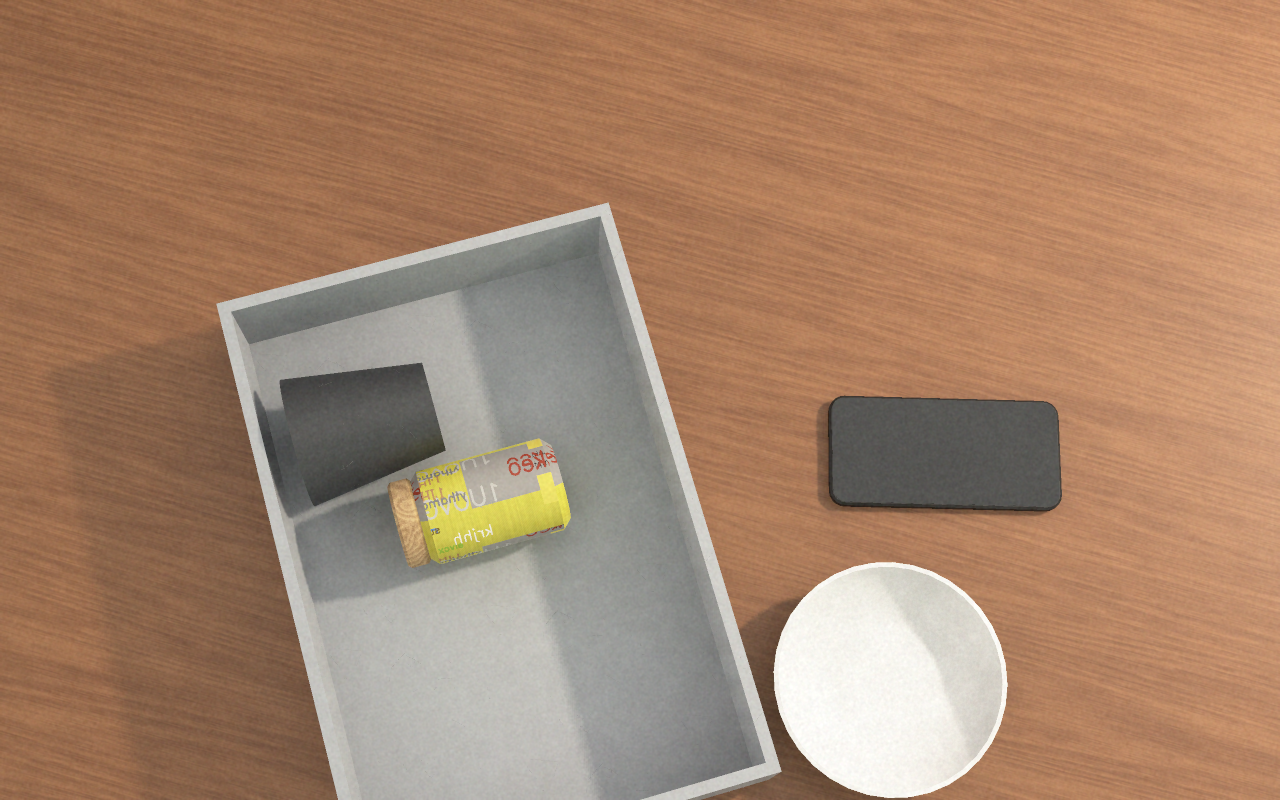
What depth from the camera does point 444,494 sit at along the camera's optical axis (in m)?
1.187

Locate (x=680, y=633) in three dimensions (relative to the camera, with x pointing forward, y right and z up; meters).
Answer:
(1.231, 0.026, -0.152)

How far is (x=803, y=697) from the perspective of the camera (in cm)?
121.5

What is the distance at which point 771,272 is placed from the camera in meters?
1.302

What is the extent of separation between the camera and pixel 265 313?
1.222 m

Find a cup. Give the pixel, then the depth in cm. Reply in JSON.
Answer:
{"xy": [359, 426], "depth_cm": 117.9}

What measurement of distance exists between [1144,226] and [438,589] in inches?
21.70

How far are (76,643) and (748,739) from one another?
43.7 cm

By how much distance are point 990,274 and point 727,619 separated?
326 mm

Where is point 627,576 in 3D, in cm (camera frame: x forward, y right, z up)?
(123.9, -0.8, -11.6)

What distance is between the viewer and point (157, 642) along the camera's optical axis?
121.9 centimetres

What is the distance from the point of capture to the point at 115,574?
1.229 m

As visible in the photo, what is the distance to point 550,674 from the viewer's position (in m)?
1.221

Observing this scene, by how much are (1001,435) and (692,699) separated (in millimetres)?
274

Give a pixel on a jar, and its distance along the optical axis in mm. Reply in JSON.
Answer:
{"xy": [480, 503], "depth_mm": 1186}

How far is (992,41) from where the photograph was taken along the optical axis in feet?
4.444

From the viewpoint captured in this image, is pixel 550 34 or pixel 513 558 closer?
pixel 513 558
